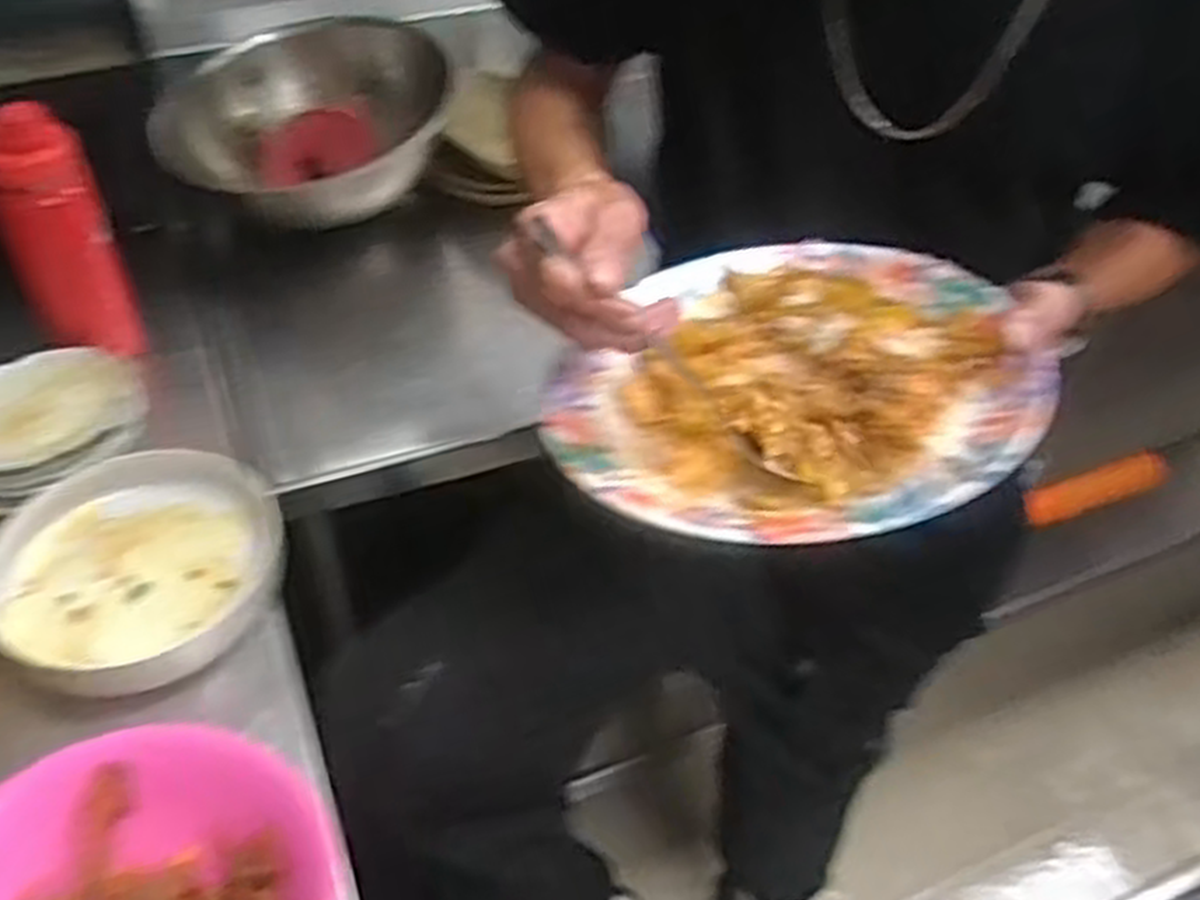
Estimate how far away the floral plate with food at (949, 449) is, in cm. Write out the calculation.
Opposite edges: (540, 400), (1059, 400)
Real size ≈ 26.9 cm
Size in the image = 1059 − 540 = 519 px
Focal length ≈ 1100 px
Distance from the camera = focal length × real size ÷ size in the image = 1100 × 26.9 ÷ 519 = 57.0 cm
